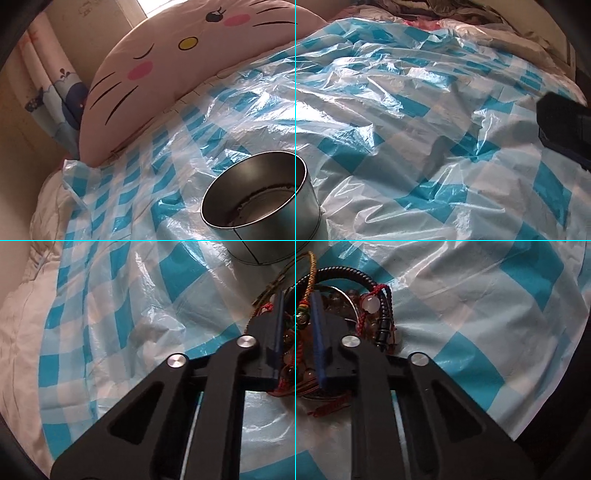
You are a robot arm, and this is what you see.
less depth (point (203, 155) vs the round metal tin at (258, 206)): The round metal tin at (258, 206)
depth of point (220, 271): 7.8 inches
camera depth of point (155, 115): 24.9 inches
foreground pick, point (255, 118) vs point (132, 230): Point (132, 230)
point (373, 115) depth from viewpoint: 9.0 inches
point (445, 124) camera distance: 8.0 inches
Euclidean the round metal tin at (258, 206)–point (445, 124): 9.7 inches
